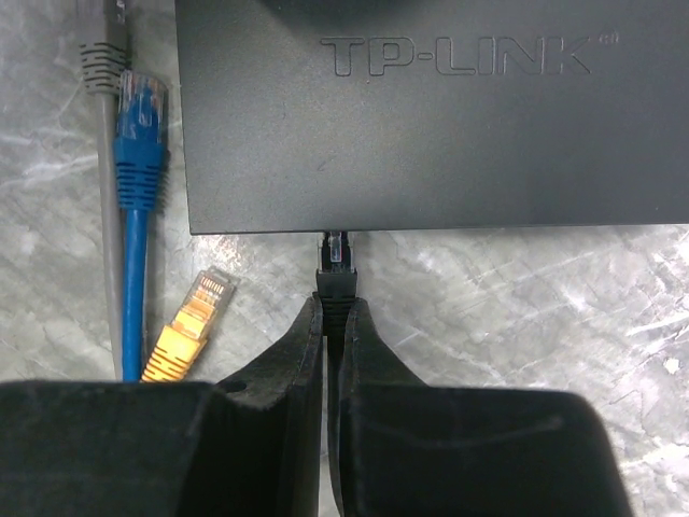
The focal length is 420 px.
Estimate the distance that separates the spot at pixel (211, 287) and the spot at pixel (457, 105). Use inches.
3.9in.
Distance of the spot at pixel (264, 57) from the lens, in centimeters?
11.9cm.
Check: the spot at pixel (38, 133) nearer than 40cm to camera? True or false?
True.
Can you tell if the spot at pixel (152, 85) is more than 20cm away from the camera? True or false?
False.
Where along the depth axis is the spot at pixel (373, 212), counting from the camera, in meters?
0.124m.
